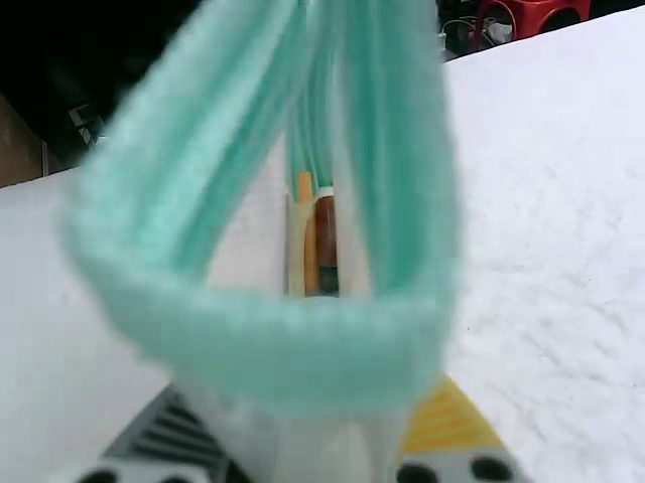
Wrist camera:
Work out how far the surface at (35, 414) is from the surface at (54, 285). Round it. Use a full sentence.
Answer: The direct distance between the surface at (35, 414) and the surface at (54, 285) works out to 11 cm.
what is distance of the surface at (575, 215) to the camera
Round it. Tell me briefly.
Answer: The surface at (575, 215) sits 32 cm from the camera.
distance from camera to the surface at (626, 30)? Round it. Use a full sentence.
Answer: The surface at (626, 30) appears at a camera distance of 49 cm.
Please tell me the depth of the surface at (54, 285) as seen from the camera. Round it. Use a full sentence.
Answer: Relative to the camera, the surface at (54, 285) sits at a depth of 34 cm.
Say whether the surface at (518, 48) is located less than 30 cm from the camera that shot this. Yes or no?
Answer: no
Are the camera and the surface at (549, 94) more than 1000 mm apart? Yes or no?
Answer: no
